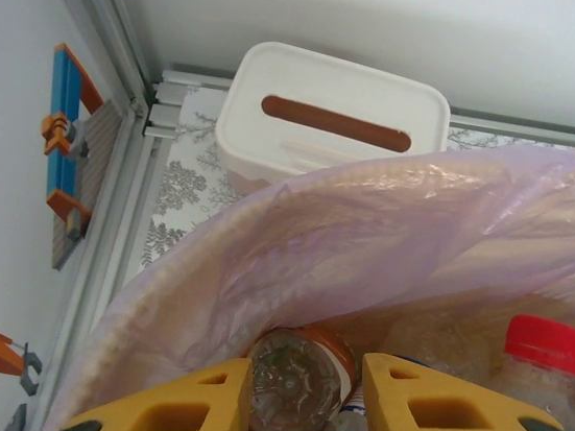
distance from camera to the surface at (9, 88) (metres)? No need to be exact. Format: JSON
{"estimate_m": 0.30}
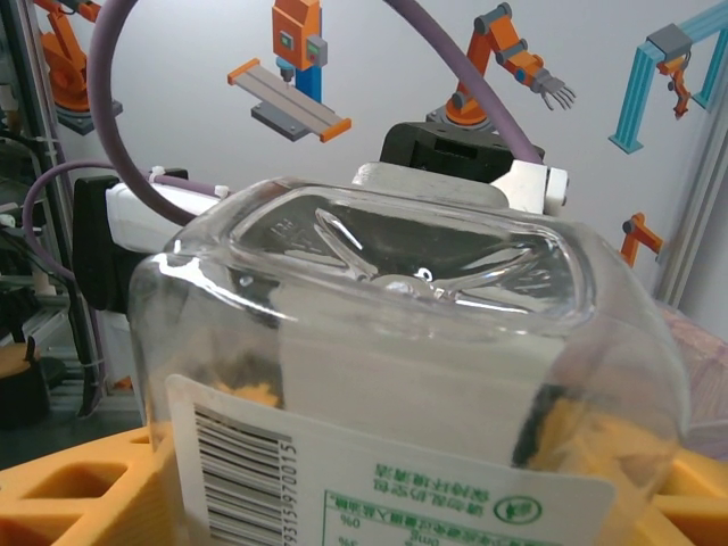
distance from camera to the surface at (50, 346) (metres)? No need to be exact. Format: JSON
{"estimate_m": 0.78}
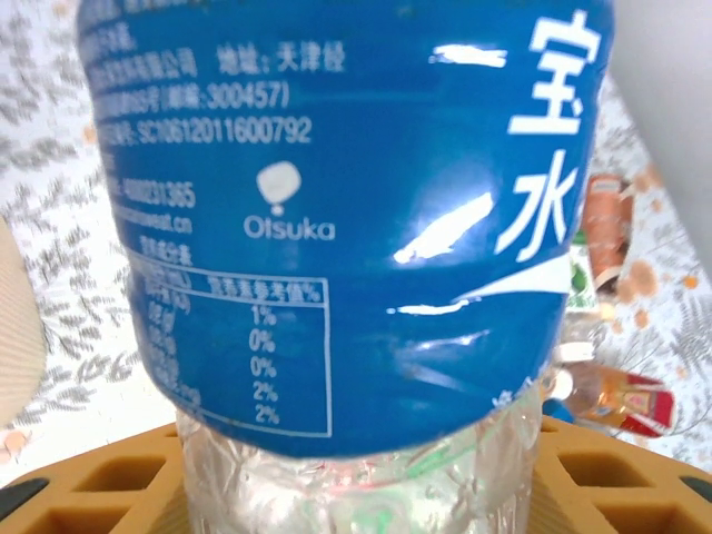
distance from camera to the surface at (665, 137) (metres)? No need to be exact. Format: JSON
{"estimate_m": 0.71}
